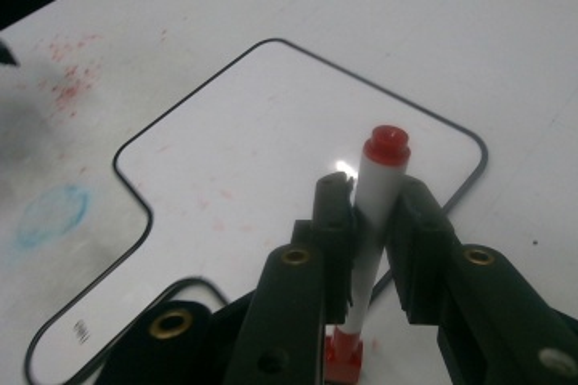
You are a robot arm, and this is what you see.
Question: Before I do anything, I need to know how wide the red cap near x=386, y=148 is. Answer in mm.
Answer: About 10 millimeters

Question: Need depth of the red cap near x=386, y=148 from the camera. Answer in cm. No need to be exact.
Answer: About 8 centimeters

